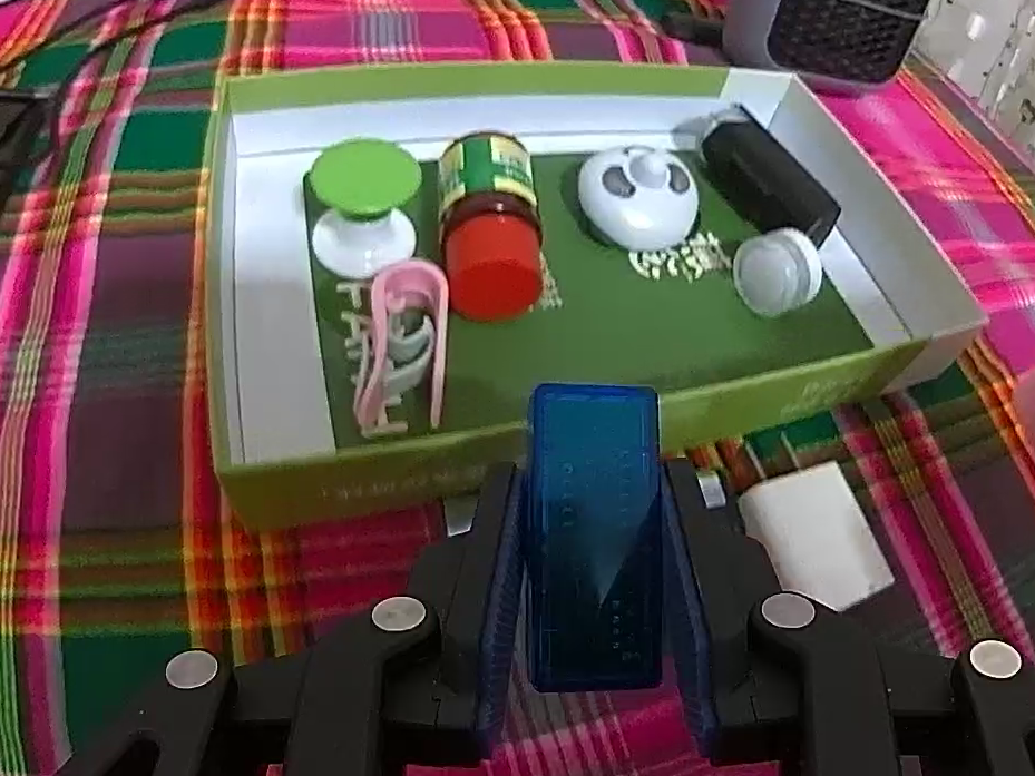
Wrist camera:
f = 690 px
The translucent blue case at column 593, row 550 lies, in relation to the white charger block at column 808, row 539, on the left side of it in the image.
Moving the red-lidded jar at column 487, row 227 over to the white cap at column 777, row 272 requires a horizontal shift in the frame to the right.
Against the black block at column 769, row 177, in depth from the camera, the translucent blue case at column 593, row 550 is closer.
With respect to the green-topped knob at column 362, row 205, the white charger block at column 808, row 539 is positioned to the right in the frame.
